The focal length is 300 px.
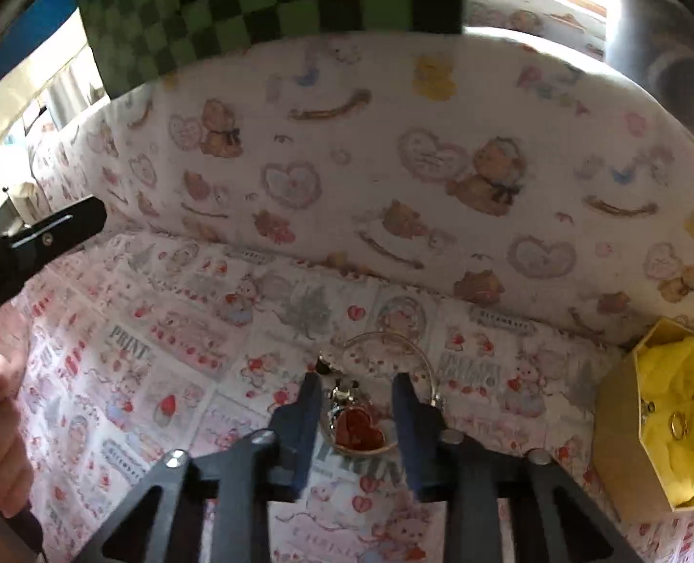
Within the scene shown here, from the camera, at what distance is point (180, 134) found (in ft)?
0.452

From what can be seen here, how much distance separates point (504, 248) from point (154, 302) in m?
0.225

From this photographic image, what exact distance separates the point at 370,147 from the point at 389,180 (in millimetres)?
18

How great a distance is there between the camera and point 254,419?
0.433 ft

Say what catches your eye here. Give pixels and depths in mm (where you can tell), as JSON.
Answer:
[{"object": "ring", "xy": [676, 424]}, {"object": "bear-patterned padded wall", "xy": [407, 172], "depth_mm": 119}, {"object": "bracelet", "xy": [383, 365]}, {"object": "red heart charm", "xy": [359, 431], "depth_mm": 120}, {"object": "small gold box", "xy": [615, 443]}, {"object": "printed cloth", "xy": [165, 365], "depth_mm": 150}]

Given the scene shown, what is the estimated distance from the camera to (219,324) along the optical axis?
0.551ft

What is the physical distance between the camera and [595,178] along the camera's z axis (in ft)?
0.262

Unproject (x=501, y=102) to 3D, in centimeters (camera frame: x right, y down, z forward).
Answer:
(5.2, -6.4, 7.9)

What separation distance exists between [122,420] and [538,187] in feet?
0.814

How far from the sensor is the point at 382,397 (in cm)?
13.6

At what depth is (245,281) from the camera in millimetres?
188

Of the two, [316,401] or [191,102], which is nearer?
[316,401]

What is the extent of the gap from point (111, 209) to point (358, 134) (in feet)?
0.960

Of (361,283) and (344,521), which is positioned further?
(361,283)

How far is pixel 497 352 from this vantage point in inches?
5.64

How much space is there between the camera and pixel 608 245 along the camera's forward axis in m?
0.096

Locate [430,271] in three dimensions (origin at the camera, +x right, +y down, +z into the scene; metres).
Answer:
(0.046, -0.006, 0.161)
